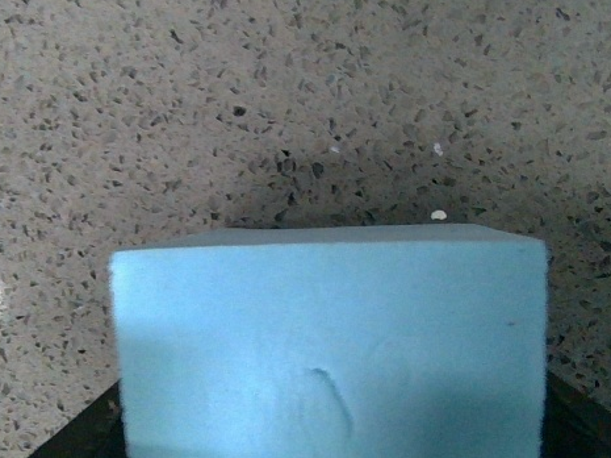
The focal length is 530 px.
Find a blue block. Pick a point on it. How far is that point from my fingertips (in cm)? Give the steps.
Where the fingertips would meet: pixel (324, 375), depth ~ 10.0 cm
Blue block: pixel (333, 388), depth ~ 6.8 cm
Ahead = object depth - fingertip depth = 6.8 - 10.0 = -3.2 cm
Right of the fingertips ~ -0.1 cm
Down from the fingertips ~ -0.5 cm
Distance = sqrt(ahead**2 + right**2 + down**2) = sqrt((-3.2)**2 + (-0.1)**2 + (-0.5)**2) = 3.2 cm
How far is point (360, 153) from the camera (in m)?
0.120
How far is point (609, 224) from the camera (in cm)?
11.2
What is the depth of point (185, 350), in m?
0.071
